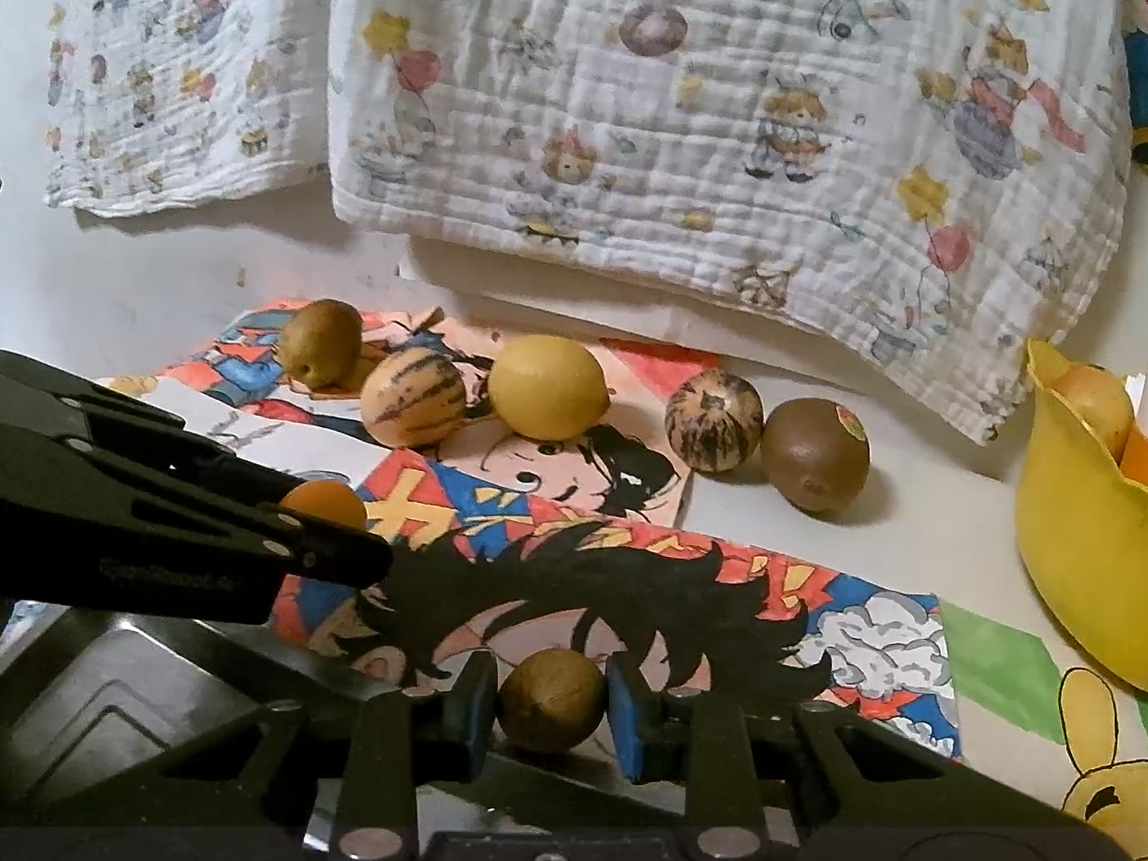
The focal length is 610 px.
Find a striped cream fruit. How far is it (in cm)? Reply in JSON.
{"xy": [414, 394], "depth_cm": 27.7}
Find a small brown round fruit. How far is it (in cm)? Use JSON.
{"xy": [813, 442], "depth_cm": 26.4}
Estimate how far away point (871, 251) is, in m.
0.264
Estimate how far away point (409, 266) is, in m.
0.376
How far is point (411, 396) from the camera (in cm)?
27.7
